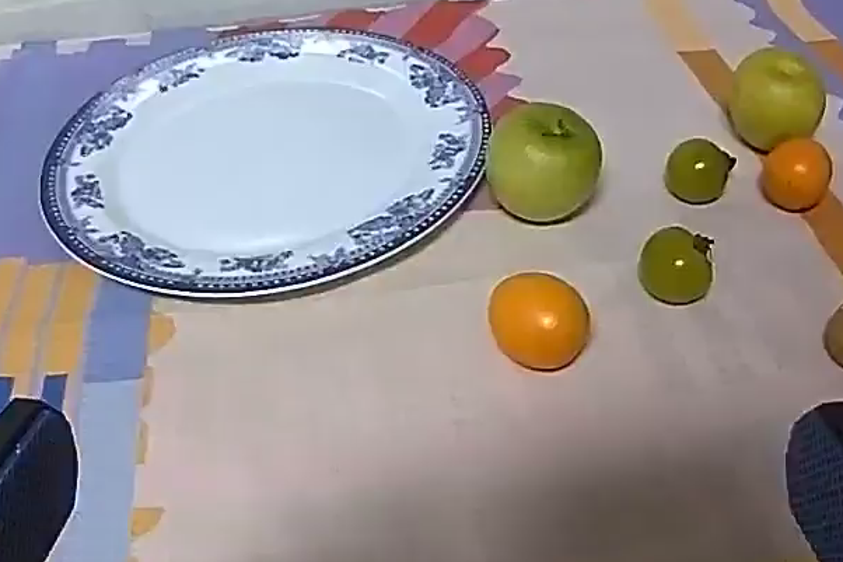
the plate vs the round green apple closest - The round green apple
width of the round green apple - 4.8 cm
